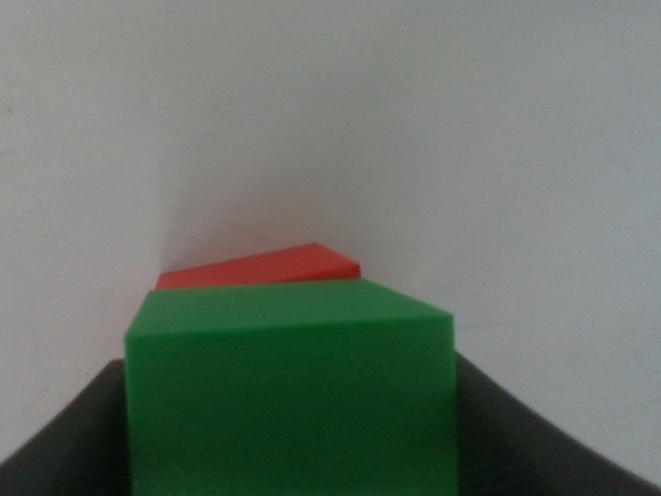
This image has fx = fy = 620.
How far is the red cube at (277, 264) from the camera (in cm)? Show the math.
True span ≈ 5.2 cm
Opposite edges: (177, 270), (351, 260)
Apparent span = √((351 − 177)² + (270 − 260)²) = 174 px
Distance from the camera = focal length × true span ÷ apparent span = 620 × 5.2 ÷ 174 = 18.5 cm
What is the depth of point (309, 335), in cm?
9.5
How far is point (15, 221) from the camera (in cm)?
17.4
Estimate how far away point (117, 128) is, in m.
0.177
